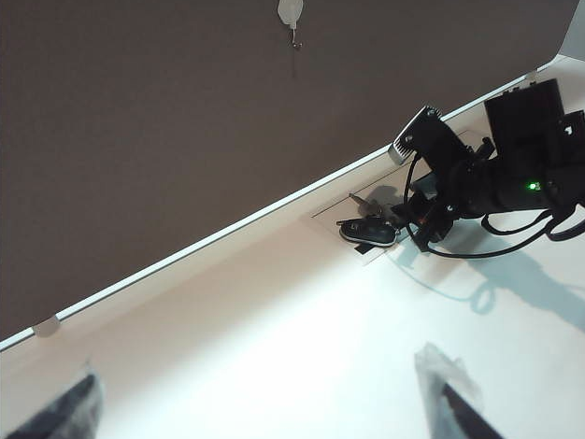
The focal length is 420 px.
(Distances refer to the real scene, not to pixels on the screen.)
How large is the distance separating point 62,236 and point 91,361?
0.399 ft

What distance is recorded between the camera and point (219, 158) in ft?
1.487

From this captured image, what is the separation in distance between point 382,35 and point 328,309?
13.27 inches

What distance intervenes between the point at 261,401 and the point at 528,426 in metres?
0.227

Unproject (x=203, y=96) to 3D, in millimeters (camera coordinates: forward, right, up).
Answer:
(402, -84, 116)

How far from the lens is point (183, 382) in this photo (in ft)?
1.272

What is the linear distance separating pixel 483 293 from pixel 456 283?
2.9cm

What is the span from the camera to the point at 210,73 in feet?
1.296

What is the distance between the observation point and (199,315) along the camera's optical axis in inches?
17.50

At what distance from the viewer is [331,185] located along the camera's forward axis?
61.9 centimetres

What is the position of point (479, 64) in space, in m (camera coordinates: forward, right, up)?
(0.719, 0.319, 0.263)

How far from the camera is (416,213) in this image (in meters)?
0.479

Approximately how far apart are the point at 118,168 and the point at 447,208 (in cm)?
33.1

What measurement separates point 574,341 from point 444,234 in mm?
160

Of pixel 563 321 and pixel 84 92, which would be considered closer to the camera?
pixel 84 92

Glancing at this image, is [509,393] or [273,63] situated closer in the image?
[509,393]

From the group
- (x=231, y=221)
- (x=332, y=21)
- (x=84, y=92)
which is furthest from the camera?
(x=231, y=221)

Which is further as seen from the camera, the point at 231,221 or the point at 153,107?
the point at 231,221

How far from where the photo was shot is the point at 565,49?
1038mm

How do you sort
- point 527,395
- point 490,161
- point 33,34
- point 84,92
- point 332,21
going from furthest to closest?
point 332,21 > point 490,161 > point 527,395 > point 84,92 > point 33,34

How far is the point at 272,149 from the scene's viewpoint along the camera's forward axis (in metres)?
0.499

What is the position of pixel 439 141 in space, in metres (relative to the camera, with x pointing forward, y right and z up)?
(0.443, 0.154, 0.082)

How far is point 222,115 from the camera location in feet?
1.405
